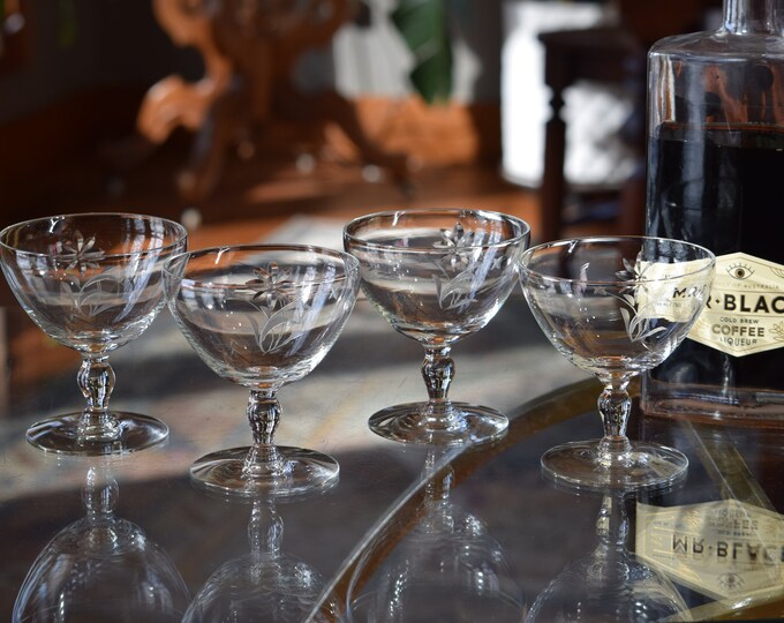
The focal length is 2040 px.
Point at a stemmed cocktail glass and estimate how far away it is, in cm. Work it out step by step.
Position in the image: (615, 340)
Opposite edges: (612, 488), (619, 237)
Apparent size = √((619 − 612)² + (488 − 237)²) = 251 px
Actual size ≈ 10.6 cm
Depth = focal length × actual size ÷ apparent size = 2040 × 10.6 ÷ 251 = 86.2 cm
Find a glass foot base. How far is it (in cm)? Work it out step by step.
Position in the image: (270, 482)
Opposite edges: (190, 474), (339, 471)
Apparent size = √((339 − 190)² + (474 − 471)²) = 149 px
Actual size ≈ 6.3 cm
Depth = focal length × actual size ÷ apparent size = 2040 × 6.3 ÷ 149 = 86.3 cm
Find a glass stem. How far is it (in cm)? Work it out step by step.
Position in the image: (263, 434)
Opposite edges: (262, 473), (264, 389)
Apparent size = √((264 − 262)² + (473 − 389)²) = 84 px
Actual size ≈ 3.6 cm
Depth = focal length × actual size ÷ apparent size = 2040 × 3.6 ÷ 84 = 87.4 cm
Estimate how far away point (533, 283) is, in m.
0.863
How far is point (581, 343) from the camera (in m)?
0.858
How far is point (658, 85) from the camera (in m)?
0.941
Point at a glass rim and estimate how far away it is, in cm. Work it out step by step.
Position in the image: (249, 250)
Opposite edges: (164, 264), (355, 257)
Apparent size = √((355 − 164)² + (264 − 257)²) = 191 px
Actual size ≈ 8.3 cm
Depth = focal length × actual size ÷ apparent size = 2040 × 8.3 ÷ 191 = 88.6 cm
